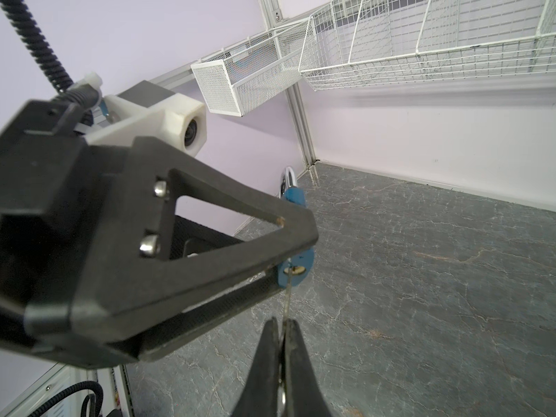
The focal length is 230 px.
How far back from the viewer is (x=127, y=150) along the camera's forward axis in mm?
91

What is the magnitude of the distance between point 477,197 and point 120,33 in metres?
0.778

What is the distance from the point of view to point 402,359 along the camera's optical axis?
0.335 m

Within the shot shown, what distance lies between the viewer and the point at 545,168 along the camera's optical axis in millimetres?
418

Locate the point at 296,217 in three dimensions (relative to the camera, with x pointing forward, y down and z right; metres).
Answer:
(0.103, 0.003, 0.008)

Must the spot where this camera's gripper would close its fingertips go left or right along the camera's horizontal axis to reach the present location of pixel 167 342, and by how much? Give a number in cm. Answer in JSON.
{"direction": "left", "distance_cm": 4.8}

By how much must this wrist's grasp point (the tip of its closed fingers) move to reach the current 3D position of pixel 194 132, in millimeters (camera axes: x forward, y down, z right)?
(64, -97, -57)

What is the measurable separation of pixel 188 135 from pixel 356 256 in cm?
41.6

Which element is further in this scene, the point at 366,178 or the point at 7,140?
the point at 366,178

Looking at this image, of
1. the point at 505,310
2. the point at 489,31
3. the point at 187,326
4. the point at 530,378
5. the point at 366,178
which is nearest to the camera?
the point at 187,326

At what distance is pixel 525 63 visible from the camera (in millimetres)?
264

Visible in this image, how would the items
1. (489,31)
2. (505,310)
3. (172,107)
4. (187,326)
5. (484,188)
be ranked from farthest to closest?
1. (484,188)
2. (489,31)
3. (505,310)
4. (172,107)
5. (187,326)

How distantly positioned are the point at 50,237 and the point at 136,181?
0.087ft

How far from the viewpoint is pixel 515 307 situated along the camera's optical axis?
13.13 inches

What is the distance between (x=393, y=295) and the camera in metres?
0.402

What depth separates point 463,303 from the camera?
1.177ft

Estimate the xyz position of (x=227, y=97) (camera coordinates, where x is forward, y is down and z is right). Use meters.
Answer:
(0.472, -0.213, -0.104)

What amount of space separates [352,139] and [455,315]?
483mm

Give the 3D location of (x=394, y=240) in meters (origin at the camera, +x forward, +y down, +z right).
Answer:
(0.478, 0.060, 0.238)

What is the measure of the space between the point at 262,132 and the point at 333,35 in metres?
0.298

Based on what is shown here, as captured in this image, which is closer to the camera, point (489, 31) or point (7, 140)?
point (7, 140)

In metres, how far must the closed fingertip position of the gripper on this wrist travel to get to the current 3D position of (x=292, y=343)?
0.025

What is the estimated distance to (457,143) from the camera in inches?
19.60

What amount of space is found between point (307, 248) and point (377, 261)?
16.09 inches

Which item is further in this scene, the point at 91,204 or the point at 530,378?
the point at 530,378

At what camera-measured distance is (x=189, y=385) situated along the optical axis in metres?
0.406

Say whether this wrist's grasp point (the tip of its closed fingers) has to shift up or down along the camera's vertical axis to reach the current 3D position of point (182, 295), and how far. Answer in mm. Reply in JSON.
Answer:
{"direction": "up", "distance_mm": 23}
